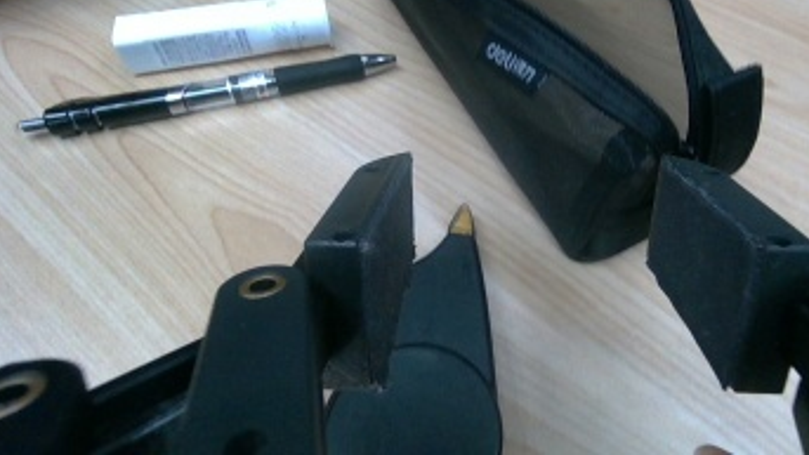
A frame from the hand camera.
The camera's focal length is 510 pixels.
the white tube real width (m):
0.027
longest side of the white tube (m):
0.089
3D dist the black zip pencil case at (x=574, y=88) to the black pen at (x=206, y=95) (m):
0.156
the black zip pencil case or the white tube farther away:
white tube
